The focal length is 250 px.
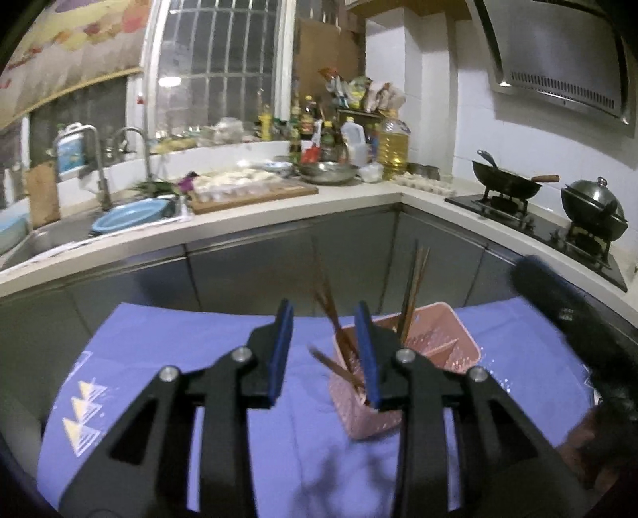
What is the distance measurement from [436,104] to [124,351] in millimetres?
1507

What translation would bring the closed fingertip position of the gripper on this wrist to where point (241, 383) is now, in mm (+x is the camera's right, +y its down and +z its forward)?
(-26, 6, -64)

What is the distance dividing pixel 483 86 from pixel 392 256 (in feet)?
3.326

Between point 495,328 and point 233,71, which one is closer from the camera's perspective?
point 495,328

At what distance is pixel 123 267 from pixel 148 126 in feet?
2.510

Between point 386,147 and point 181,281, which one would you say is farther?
point 386,147

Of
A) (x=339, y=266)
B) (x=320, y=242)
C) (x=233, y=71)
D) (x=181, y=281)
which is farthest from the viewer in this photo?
(x=233, y=71)

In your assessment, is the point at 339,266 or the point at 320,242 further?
the point at 339,266

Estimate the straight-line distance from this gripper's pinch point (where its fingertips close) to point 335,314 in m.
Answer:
0.108

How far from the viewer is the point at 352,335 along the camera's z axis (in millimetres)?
252

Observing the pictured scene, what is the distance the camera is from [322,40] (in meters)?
1.000

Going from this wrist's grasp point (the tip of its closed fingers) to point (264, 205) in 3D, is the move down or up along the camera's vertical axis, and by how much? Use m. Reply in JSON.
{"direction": "up", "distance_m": 0.166}

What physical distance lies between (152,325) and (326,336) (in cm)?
32.3

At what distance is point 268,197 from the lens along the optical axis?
0.683 metres

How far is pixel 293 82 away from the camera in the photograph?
104.4cm

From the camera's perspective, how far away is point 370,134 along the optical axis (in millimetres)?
1063

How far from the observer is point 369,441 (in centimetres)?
22.9

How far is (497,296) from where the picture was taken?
0.629 m

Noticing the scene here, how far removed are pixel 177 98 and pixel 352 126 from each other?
2.873 feet

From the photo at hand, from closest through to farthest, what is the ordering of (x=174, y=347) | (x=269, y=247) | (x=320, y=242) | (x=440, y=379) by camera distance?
(x=440, y=379) → (x=174, y=347) → (x=269, y=247) → (x=320, y=242)

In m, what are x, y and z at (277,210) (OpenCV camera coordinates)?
(-0.121, -0.112, 0.633)

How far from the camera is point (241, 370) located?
7.1 cm

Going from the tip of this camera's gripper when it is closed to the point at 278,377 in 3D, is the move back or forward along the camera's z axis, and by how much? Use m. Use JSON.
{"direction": "back", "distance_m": 0.055}

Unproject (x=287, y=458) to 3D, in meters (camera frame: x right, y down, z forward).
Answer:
(-0.041, 0.233, 0.204)

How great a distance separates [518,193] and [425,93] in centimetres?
76.3

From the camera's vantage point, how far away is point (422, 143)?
45.71 inches

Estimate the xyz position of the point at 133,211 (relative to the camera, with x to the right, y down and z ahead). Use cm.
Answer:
(-59.8, -13.0, 60.1)
